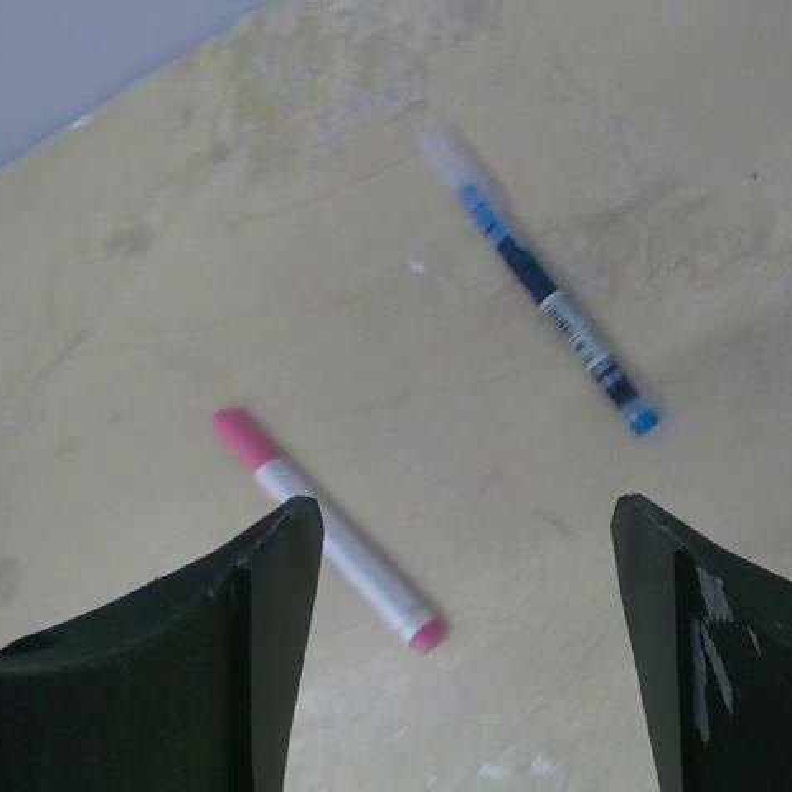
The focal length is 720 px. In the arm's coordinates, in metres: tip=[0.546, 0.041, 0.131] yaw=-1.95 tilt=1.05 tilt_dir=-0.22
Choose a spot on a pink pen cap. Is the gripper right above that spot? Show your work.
Pink pen cap: pixel (241, 434)
Spot straight below the gripper: (557, 545)
Error right in the picture ≈ -0.121 m
Error up in the picture ≈ 0.043 m
Picture right, in the arm's axes = (cos(yaw), sin(yaw)) = (cos(-1.95), sin(-1.95)) = (-0.370, -0.929)
Picture up, in the arm's axes = (-sin(yaw), cos(yaw)) = (0.929, -0.370)
Move = error right × picture right + error up × picture up = -0.121 × (-0.370, -0.929) + 0.043 × (0.929, -0.370) = (0.085, 0.096) m
Goal = tip + move = (0.546, 0.041) + (0.085, 0.096) = (0.631, 0.137) m
Length of the move = √(0.085² + 0.096²) = 0.128 m
Lined up (within 0.02 m)? 0.128 ≥ 0.02, so no
